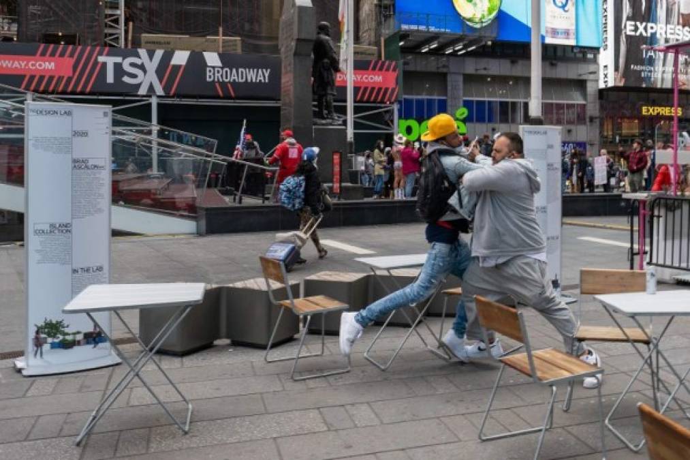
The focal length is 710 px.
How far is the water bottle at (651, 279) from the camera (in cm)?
425.4
